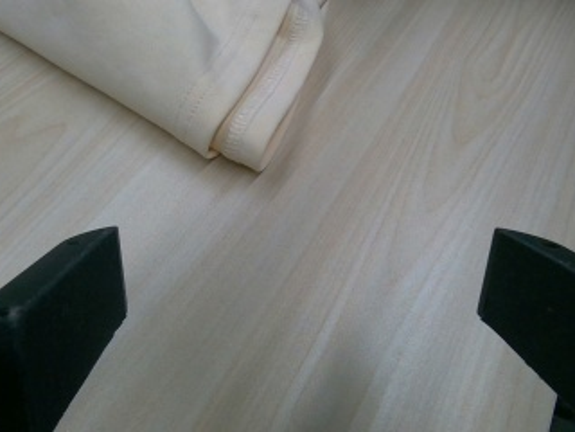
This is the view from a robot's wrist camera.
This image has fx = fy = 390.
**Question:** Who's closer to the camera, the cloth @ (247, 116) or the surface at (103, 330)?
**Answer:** The surface at (103, 330).

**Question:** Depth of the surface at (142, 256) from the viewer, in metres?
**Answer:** Roughly 0.156m.

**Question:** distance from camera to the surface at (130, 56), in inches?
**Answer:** Roughly 6.7in.

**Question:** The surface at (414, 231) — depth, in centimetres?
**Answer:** Roughly 16.8cm.

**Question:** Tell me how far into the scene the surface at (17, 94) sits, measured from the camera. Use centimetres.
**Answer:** Roughly 18.7cm.

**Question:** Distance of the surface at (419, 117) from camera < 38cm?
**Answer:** Yes.

